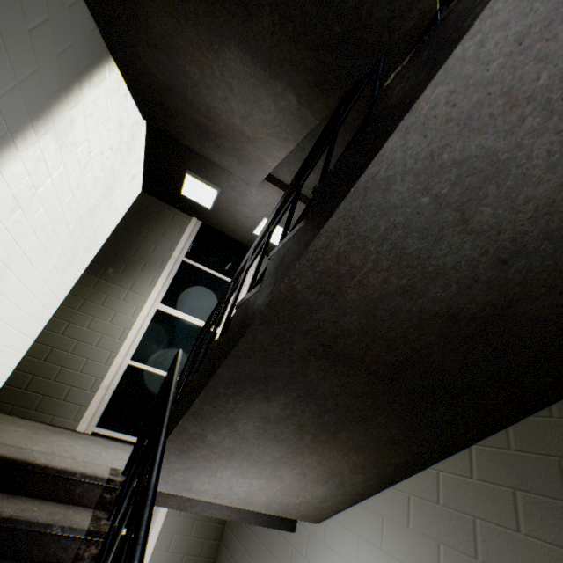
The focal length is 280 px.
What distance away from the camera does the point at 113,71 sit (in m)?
2.29

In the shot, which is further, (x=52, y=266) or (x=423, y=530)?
(x=52, y=266)

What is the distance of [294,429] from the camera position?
58.6 inches

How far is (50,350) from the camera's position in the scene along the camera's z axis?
3.39 meters

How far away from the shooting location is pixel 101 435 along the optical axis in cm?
349

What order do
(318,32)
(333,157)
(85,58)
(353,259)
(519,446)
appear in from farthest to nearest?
(333,157) → (85,58) → (519,446) → (318,32) → (353,259)

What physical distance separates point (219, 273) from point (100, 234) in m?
1.84

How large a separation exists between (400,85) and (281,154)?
1714 mm

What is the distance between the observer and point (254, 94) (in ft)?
5.76

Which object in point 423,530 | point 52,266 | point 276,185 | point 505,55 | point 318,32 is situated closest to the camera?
point 505,55

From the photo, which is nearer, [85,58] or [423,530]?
[423,530]

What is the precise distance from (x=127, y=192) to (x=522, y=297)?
14.7 ft

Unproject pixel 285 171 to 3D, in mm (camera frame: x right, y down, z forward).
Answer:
(52, -1455, 3709)

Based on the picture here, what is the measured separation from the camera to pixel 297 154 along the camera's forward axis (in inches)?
139

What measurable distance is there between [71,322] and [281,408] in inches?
136

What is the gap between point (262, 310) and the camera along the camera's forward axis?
102 centimetres

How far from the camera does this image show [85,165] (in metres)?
2.58

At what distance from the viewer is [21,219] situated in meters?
2.08

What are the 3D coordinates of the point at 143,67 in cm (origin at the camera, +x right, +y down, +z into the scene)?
(-102, -159, 210)

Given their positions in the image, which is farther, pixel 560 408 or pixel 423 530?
pixel 423 530

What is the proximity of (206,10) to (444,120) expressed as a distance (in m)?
1.30

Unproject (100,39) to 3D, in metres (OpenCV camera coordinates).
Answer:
(-1.26, -1.69, 1.97)

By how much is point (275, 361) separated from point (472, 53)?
3.61ft
